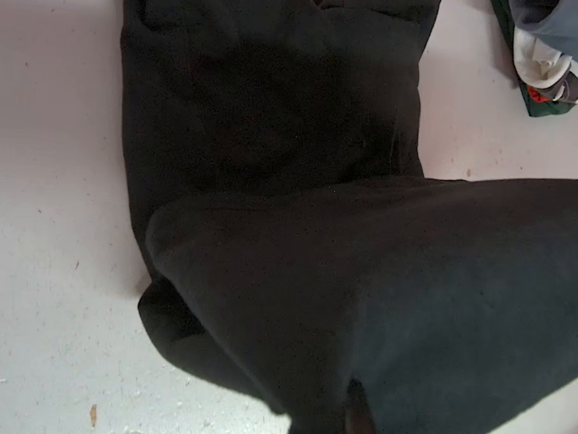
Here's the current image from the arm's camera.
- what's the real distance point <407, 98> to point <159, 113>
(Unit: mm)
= 204
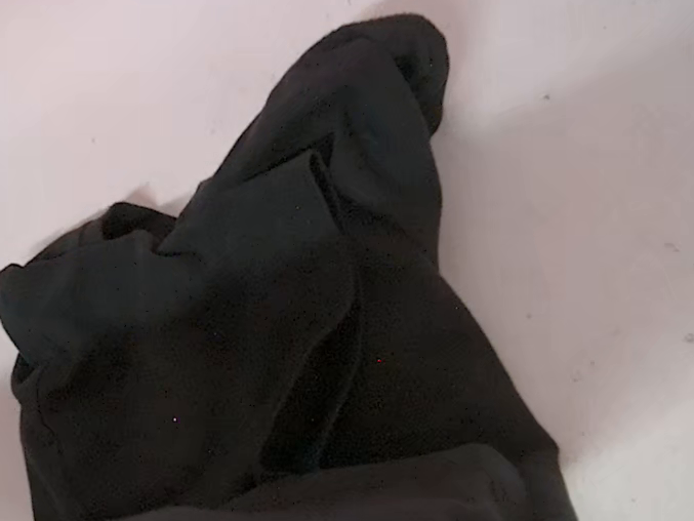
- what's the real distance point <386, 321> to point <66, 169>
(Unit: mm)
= 231
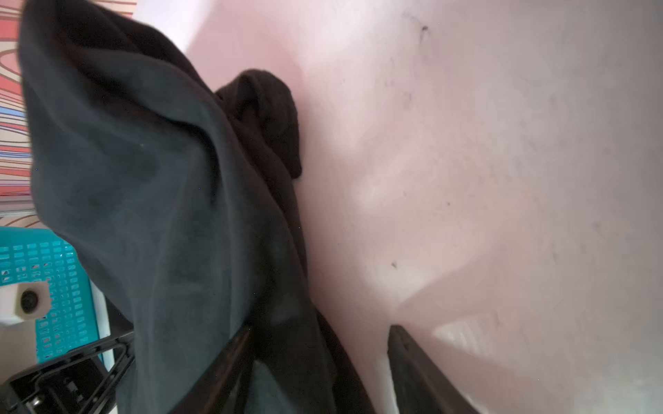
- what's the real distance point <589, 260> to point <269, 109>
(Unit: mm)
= 116
